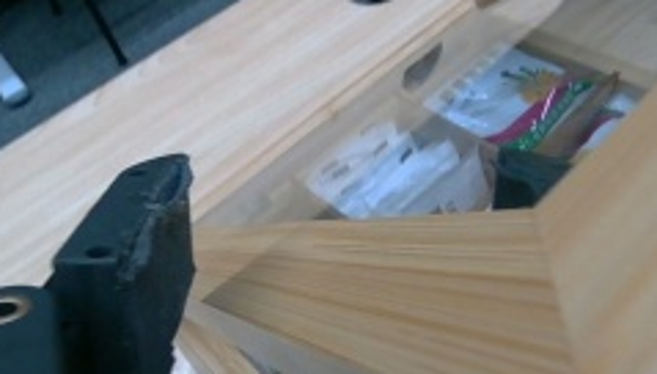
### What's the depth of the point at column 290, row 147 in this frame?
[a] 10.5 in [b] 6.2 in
a

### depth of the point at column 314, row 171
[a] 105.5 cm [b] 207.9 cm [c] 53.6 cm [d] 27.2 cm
d

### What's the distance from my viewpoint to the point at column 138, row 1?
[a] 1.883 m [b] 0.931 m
a

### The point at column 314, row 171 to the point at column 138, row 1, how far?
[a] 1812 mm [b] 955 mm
a

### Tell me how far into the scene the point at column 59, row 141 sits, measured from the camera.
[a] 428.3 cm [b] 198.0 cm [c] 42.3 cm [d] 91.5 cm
c

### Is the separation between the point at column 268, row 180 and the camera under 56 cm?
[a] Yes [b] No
a

